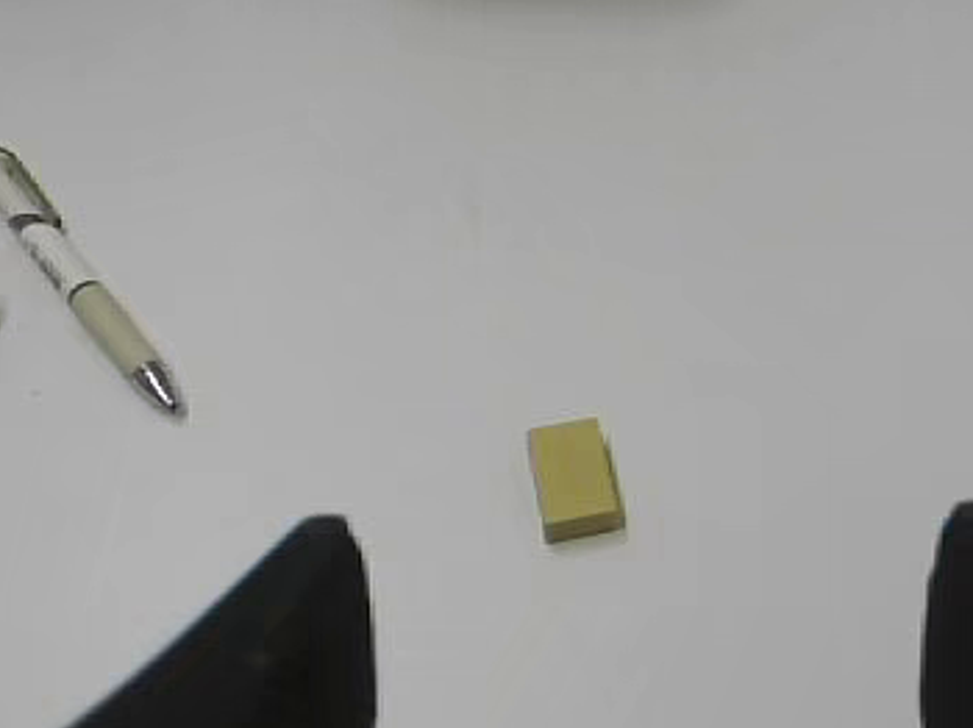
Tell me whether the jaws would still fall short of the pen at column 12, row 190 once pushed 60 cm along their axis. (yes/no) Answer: no
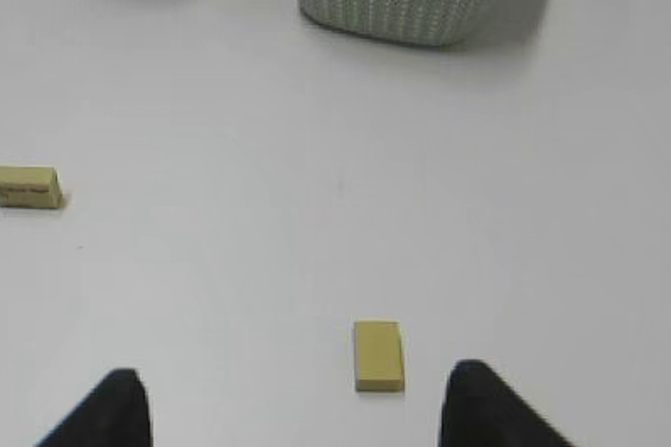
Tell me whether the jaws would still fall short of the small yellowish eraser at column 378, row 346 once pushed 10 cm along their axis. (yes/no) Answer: yes
